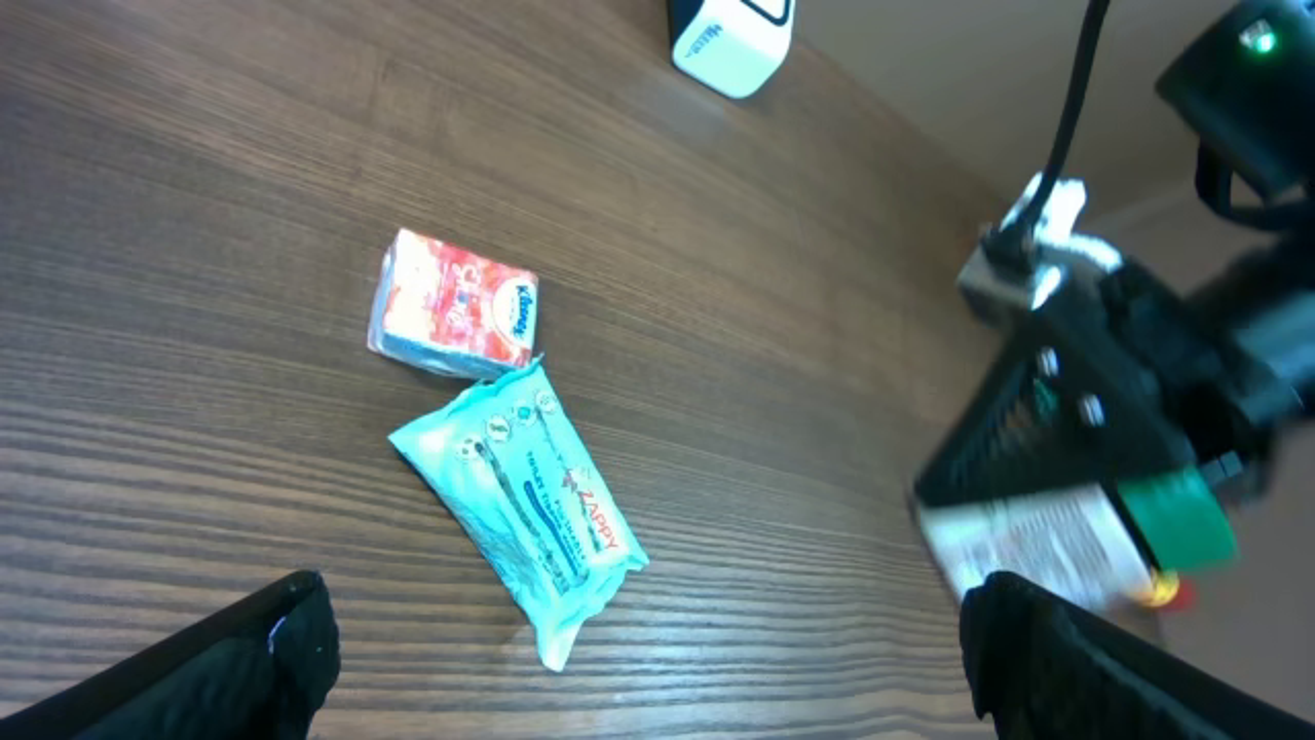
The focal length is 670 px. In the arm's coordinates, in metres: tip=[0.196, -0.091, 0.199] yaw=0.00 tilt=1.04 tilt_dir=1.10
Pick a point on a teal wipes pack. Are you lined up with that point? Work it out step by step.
Teal wipes pack: at (496, 451)
Where the gripper would land, going straight down: (307, 639)
Offset right in the picture ≈ 0.054 m
Offset up in the picture ≈ 0.079 m
Picture right, in the arm's axes = (cos(yaw), sin(yaw)) = (cos(0.00), sin(0.00)) = (1.000, 0.000)
Picture up, in the arm's axes = (-sin(yaw), cos(yaw)) = (0.000, 1.000)
Move = offset right * picture right + offset up * picture up = 0.054 * (1.000, 0.000) + 0.079 * (0.000, 1.000) = (0.054, 0.079) m
Goal = tip + move = (0.196, -0.091) + (0.054, 0.079) = (0.250, -0.012) m
Distance to move = sqrt(0.054^2 + 0.079^2) = 0.096 m
Lined up (within 0.02 m)? 0.096 >= 0.02, so no
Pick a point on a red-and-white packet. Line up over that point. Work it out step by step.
Red-and-white packet: at (455, 317)
Where the gripper would land, going straight down: (307, 639)
Offset right in the picture ≈ 0.028 m
Offset up in the picture ≈ 0.137 m
Picture right, in the arm's axes = (cos(yaw), sin(yaw)) = (cos(0.00), sin(0.00)) = (1.000, 0.000)
Picture up, in the arm's axes = (-sin(yaw), cos(yaw)) = (0.000, 1.000)
Move = offset right * picture right + offset up * picture up = 0.028 * (1.000, 0.000) + 0.137 * (0.000, 1.000) = (0.028, 0.137) m
Goal = tip + move = (0.196, -0.091) + (0.028, 0.137) = (0.224, 0.046) m
Distance to move = sqrt(0.028^2 + 0.137^2) = 0.140 m
Lined up before moving (within 0.02 m)? 0.140 >= 0.02, so no
